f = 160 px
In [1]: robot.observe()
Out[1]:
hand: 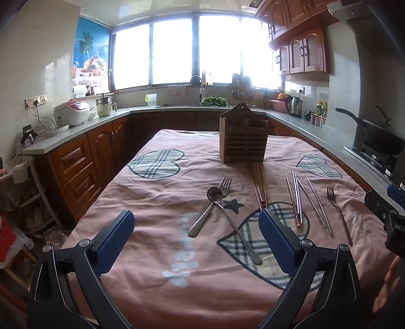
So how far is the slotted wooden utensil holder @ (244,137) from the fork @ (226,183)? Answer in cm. About 16.6 cm.
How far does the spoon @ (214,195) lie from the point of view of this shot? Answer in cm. It's about 30.5 cm away.
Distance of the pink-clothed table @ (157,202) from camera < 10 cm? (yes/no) no
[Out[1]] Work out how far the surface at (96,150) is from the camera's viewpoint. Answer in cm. I'd estimate 102.7 cm.
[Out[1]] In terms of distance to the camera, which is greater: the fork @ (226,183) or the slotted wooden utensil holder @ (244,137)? The slotted wooden utensil holder is further.
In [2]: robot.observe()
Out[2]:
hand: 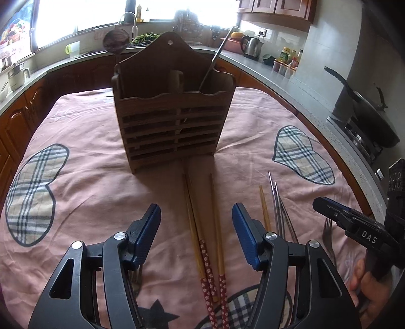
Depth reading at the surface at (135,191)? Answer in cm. Looks like 19.6 cm.
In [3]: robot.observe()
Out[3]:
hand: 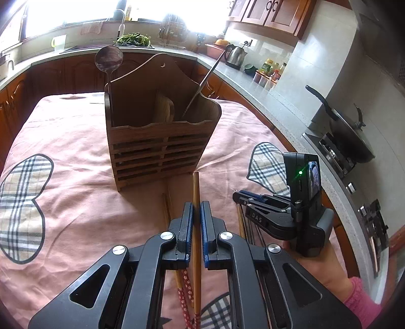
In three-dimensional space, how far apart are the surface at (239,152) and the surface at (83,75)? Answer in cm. Just about 123.4 cm.
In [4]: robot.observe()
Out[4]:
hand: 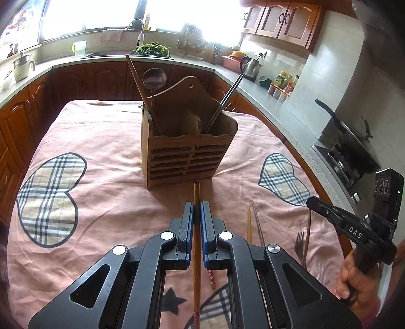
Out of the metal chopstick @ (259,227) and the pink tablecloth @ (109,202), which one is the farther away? Looks like the metal chopstick.
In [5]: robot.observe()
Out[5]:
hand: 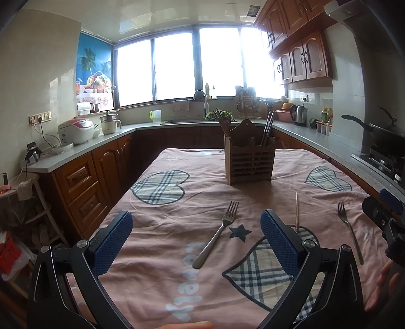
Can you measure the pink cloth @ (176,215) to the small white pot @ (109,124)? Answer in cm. Estimated: 134.5 cm.
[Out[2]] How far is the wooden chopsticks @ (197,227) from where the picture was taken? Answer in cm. 17.7 cm, roughly.
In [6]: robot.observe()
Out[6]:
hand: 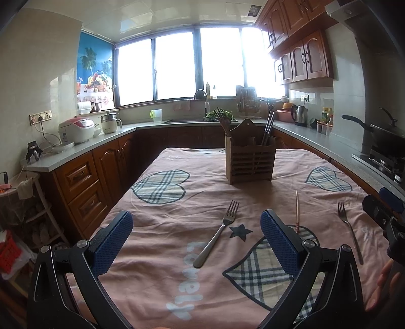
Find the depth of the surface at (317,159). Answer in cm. Somewhere near 57.1 cm.
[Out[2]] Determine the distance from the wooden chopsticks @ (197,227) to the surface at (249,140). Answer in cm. Somewhere around 21.3 cm.
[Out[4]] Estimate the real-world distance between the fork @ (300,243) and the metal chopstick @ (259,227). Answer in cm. The distance is about 11.9 cm.
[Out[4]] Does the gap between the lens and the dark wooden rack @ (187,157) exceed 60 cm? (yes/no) no
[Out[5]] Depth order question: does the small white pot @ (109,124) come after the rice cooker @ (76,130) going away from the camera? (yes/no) yes
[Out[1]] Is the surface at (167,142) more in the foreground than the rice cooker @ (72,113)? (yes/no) yes
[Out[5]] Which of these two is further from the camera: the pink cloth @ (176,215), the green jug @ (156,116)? The green jug is deeper.
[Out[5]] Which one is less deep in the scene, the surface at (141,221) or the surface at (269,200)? The closer one is the surface at (141,221).
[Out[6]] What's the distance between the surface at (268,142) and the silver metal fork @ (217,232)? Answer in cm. approx 32.5 cm
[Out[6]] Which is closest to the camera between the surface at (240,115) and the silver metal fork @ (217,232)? The silver metal fork @ (217,232), by the look of it.
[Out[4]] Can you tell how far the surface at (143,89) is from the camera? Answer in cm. Roughly 18.8 cm.
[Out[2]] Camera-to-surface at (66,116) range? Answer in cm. Looks like 28.7 cm.
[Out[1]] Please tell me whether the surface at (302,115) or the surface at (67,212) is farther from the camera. The surface at (302,115) is deeper.
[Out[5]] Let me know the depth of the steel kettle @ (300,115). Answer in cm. Looks like 130.7 cm.
